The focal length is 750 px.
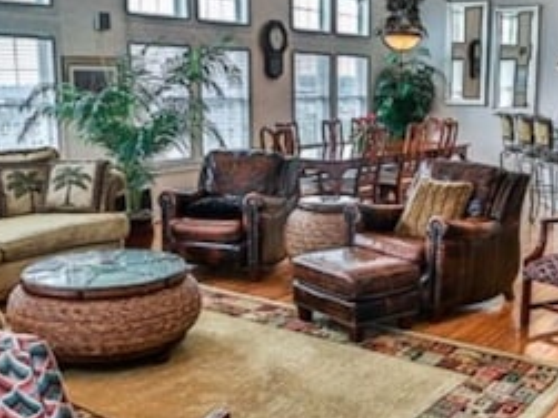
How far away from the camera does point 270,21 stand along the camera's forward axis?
892 centimetres

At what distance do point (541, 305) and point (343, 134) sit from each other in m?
6.18

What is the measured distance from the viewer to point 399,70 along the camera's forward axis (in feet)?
35.9

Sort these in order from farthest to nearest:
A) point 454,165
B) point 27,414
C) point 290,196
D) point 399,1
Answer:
point 399,1, point 290,196, point 454,165, point 27,414

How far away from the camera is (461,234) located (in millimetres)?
4519

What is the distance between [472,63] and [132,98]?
20.1 ft

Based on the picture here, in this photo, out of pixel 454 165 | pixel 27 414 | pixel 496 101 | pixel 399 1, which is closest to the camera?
pixel 27 414

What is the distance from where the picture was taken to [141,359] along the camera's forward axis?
3.90 m

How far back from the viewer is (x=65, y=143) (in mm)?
7070

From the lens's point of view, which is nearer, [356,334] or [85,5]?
[356,334]

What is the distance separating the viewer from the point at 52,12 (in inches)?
265

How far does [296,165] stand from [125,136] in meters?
1.45

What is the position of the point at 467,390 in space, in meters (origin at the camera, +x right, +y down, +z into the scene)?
(0.93, 0.89, 3.61)

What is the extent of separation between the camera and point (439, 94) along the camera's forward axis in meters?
11.2

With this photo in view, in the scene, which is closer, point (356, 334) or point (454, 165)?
point (356, 334)

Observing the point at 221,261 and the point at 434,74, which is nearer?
the point at 221,261

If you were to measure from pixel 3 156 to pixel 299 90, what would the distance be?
4.81 meters

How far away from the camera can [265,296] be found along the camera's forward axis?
5225mm

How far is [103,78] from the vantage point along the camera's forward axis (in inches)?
282

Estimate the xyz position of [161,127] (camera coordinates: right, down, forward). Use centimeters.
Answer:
(-99, -68, 636)

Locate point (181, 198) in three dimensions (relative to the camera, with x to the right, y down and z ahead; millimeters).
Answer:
(-778, -75, 6010)

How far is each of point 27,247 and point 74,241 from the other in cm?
39

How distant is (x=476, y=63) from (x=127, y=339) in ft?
27.6
